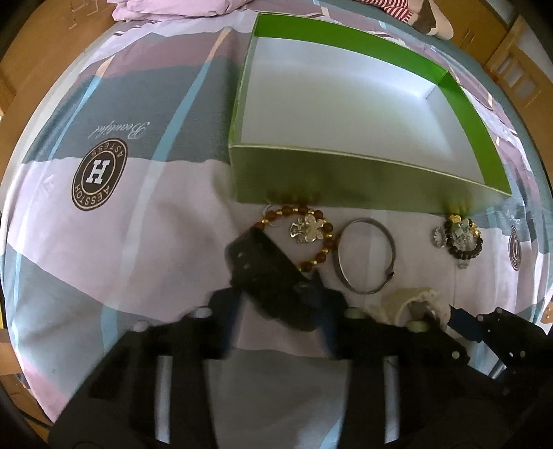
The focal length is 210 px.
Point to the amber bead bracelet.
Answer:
(304, 235)

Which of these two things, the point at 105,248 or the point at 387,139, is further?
the point at 387,139

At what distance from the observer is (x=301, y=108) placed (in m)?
0.20

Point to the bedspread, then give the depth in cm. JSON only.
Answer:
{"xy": [145, 221], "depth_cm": 14.8}

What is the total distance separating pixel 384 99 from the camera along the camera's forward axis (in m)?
0.22

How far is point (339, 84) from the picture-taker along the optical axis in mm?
217

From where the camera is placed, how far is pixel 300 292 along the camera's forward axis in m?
0.10

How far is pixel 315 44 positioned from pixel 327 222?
21.7 cm

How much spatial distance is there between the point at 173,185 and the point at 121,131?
10.9 centimetres

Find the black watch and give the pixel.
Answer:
[266, 273]

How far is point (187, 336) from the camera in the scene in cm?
6.3

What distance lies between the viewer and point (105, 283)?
5.05 inches

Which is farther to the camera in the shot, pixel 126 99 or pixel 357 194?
pixel 126 99

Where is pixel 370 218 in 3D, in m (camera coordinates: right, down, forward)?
(0.078, -0.002, 0.166)

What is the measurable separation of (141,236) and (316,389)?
180 millimetres

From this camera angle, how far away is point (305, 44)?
191 mm

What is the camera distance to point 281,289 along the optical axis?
99mm

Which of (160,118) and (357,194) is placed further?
(160,118)

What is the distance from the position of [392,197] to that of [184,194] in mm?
161

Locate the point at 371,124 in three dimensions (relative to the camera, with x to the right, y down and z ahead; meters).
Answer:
(0.105, -0.106, 0.202)
